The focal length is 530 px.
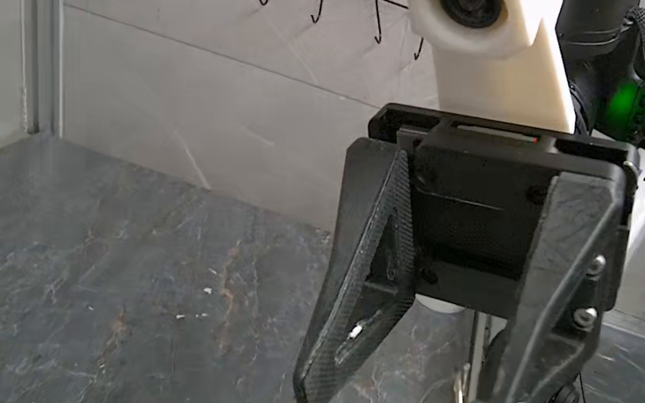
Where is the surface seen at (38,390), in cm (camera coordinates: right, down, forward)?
(-23.6, 15.2, 57.0)

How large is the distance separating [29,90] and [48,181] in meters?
0.19

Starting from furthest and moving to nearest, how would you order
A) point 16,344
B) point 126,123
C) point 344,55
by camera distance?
1. point 126,123
2. point 344,55
3. point 16,344

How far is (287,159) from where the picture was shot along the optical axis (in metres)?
0.88

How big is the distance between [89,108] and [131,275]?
1.217 feet

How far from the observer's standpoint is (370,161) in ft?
0.59

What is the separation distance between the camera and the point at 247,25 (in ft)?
2.65

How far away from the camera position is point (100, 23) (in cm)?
89.2

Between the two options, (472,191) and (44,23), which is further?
(44,23)

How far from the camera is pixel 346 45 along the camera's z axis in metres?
0.76

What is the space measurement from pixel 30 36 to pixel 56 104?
11.1cm

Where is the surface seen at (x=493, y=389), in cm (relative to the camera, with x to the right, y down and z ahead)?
(4.3, 4.3, 12.9)

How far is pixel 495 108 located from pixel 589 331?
0.08 meters

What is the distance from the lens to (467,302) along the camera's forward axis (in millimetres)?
207

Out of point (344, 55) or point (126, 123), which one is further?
point (126, 123)

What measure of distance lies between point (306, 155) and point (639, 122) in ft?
2.08

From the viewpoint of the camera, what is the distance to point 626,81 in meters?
0.25

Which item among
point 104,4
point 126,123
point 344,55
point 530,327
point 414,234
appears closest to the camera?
point 530,327

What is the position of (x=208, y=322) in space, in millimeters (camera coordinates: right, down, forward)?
(-114, 122, 656)

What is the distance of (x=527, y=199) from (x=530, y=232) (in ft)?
0.04

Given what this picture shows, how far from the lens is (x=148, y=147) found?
0.96 metres

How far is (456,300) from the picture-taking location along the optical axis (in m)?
0.21

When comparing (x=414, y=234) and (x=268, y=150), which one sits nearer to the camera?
(x=414, y=234)
